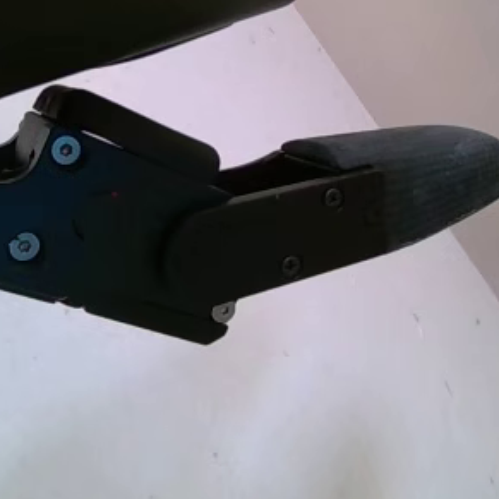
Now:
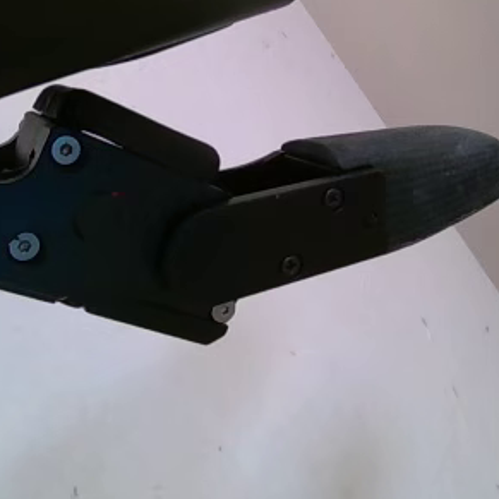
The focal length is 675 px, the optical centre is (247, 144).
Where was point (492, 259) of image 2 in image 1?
[482, 253]
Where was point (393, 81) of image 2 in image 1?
[381, 76]
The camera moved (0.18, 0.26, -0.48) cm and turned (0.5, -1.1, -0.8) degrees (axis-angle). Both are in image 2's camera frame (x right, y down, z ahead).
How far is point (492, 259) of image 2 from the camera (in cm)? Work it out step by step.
Same point in image 1: (482, 253)
Lens distortion: small
With the camera's turn undone = (482, 253) rotated by (-0.5, 1.1, 0.8) degrees = (495, 263)
Disparity in y = 263 − 259 = 4 px, too small to triangulate
Depth ≈ 71.4 cm
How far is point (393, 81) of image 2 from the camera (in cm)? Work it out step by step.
Same point in image 1: (381, 76)
Lens distortion: small
With the camera's turn undone = (381, 76) rotated by (-0.5, 1.1, 0.8) degrees = (395, 84)
Disparity in y = 84 − 81 = 3 px, too small to triangulate
Depth ≈ 67.6 cm
